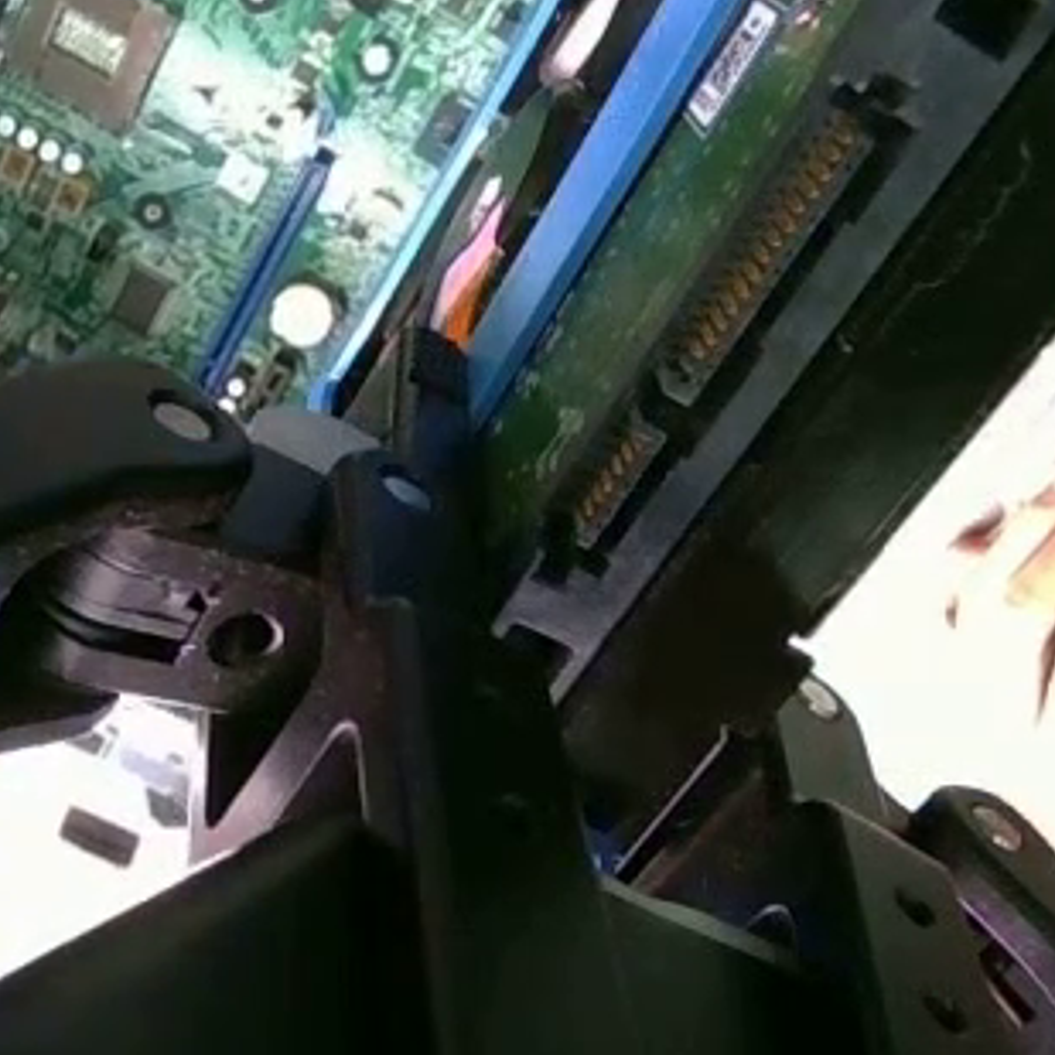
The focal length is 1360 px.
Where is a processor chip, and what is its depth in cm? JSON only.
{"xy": [93, 35], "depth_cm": 39.6}
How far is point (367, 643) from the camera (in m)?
0.100
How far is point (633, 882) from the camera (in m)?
0.130
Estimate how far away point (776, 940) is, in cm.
10.7
